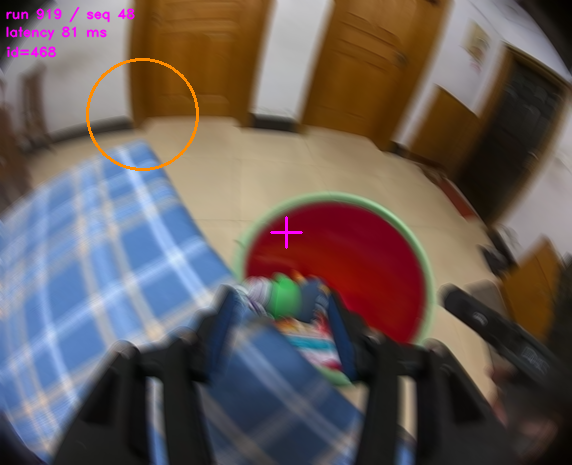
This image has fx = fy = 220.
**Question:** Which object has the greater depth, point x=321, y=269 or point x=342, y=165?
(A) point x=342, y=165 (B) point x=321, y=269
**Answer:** A

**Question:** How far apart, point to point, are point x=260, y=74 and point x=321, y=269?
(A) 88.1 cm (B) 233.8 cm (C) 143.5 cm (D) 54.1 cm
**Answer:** C

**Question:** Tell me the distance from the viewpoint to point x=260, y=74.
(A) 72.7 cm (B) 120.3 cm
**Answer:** B

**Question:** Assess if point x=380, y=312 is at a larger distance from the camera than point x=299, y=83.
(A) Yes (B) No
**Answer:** B

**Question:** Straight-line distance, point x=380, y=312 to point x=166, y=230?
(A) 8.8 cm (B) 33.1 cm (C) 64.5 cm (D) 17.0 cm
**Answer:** B

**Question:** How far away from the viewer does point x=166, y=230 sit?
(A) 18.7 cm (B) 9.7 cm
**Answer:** A

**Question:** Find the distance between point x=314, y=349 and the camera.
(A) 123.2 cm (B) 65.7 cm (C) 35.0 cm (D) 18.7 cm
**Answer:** C

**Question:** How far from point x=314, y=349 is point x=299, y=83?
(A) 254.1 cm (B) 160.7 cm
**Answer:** B

